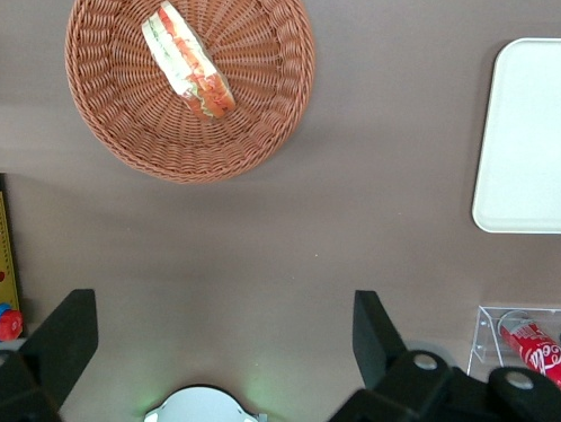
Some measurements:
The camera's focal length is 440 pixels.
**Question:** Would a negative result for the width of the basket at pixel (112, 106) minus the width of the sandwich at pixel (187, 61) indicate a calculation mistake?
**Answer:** Yes

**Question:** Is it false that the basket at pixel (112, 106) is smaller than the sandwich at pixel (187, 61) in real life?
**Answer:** Yes

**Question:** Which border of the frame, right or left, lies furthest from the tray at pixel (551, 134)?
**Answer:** Left

